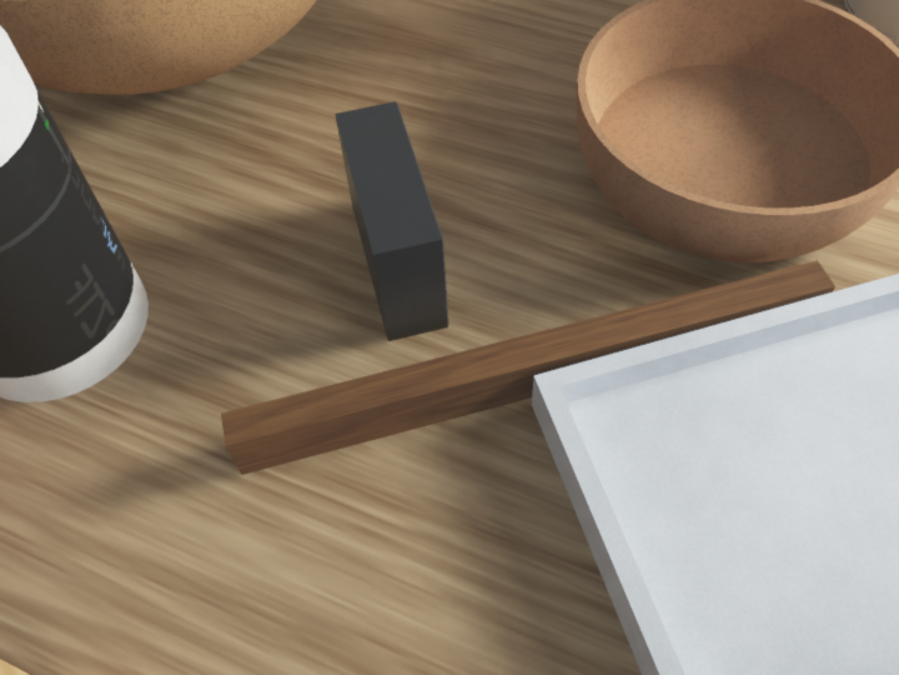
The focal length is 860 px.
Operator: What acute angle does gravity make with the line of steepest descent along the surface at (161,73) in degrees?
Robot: 31
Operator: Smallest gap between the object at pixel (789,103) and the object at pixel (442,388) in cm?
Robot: 0.8
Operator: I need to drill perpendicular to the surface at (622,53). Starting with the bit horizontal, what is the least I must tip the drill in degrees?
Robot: 10
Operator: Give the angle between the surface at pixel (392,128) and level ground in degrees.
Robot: 0
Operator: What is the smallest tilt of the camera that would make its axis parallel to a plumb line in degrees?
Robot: 34
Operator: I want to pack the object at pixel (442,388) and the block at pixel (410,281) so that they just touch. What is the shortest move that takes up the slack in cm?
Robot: 2.3
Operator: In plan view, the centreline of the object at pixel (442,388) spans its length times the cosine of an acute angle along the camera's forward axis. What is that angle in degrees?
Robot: 77
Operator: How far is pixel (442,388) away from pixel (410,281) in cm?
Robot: 3.5
